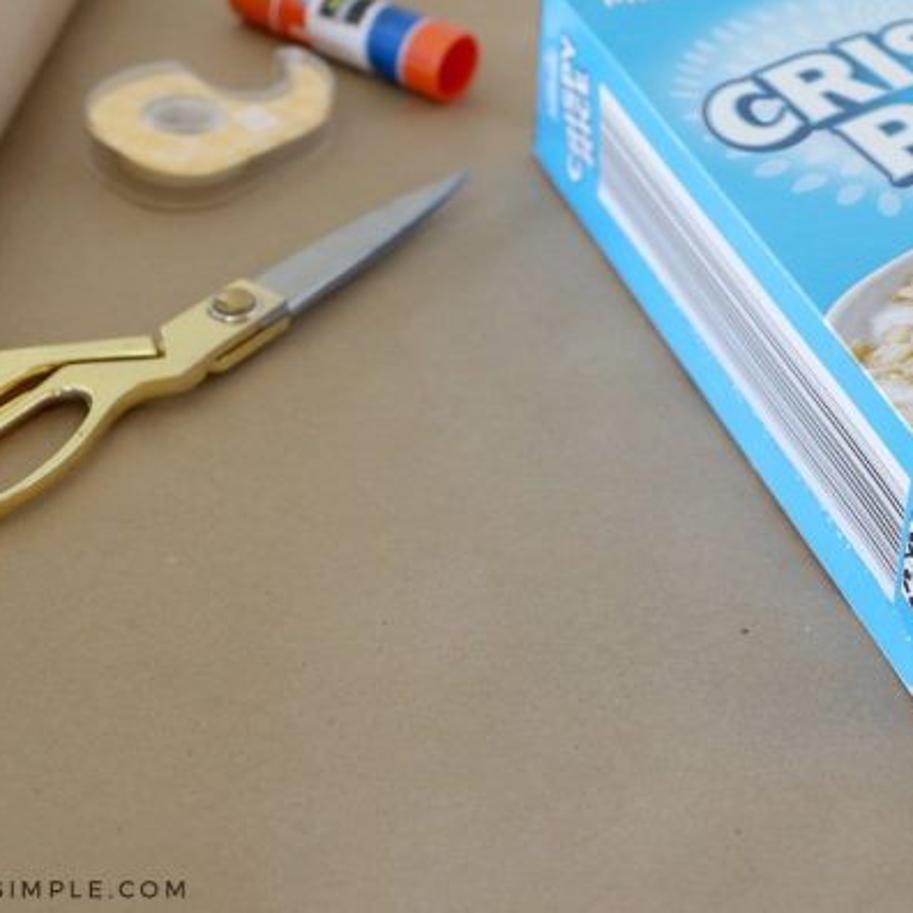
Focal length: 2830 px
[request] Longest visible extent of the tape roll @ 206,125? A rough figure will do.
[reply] 8 cm, roughly.
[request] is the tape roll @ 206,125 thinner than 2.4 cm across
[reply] No
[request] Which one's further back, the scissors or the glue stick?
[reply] the glue stick
